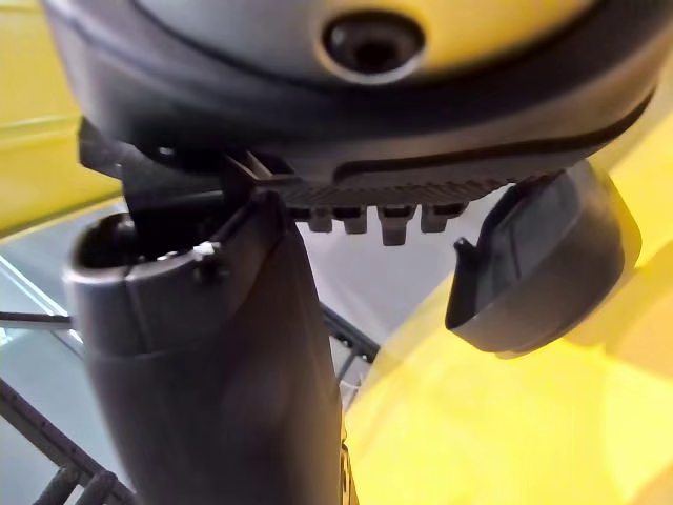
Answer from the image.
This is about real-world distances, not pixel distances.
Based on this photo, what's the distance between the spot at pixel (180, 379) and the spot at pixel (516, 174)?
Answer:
roughly 7.2 centimeters
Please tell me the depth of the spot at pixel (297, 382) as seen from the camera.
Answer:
roughly 6.6 centimeters
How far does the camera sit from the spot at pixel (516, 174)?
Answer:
roughly 6.5 centimeters
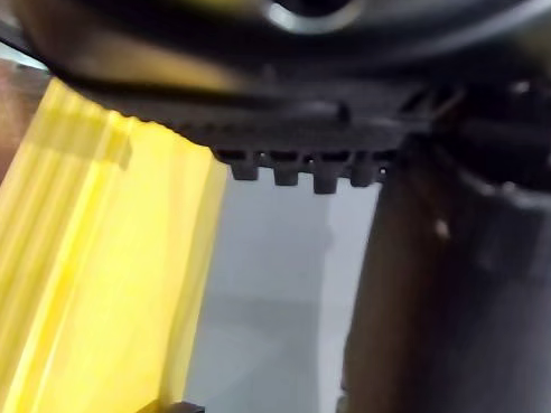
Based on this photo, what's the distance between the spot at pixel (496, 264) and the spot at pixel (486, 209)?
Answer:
roughly 0.7 centimeters
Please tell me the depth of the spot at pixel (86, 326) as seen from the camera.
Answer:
roughly 21.7 centimeters
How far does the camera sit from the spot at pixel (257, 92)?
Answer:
roughly 5.6 centimeters
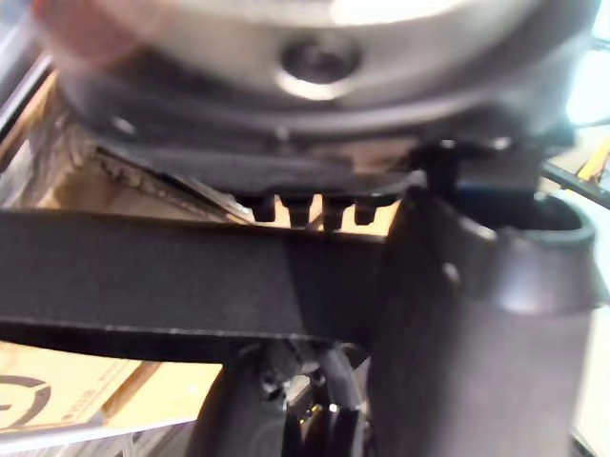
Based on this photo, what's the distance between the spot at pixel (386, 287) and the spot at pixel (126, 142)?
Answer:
roughly 6.6 centimeters
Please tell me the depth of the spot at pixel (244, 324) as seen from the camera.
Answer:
roughly 8.1 centimeters
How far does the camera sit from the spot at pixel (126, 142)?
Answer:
roughly 6.3 centimeters
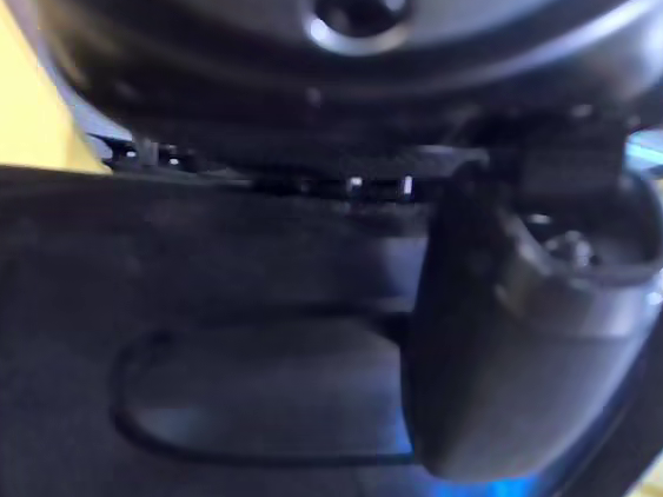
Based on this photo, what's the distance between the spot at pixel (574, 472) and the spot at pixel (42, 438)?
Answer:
roughly 14.0 centimeters
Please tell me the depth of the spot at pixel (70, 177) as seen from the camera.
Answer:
roughly 15.6 centimeters
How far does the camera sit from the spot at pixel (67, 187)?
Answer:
roughly 14.7 centimeters
